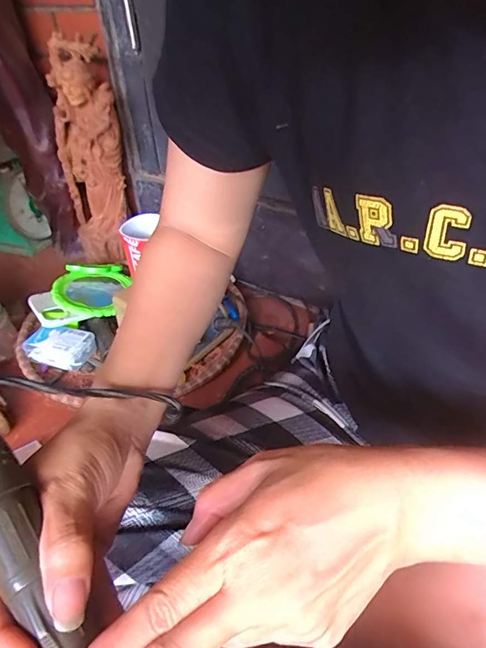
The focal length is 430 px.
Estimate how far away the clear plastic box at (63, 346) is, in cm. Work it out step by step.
Edges: (22, 343), (94, 354)
Real span ≈ 10.4 cm
Span in the image = √((94 - 22)² + (354 - 343)²) = 73 px
Depth = focal length · real span / span in the image = 430 · 10.4 / 73 = 61.3 cm
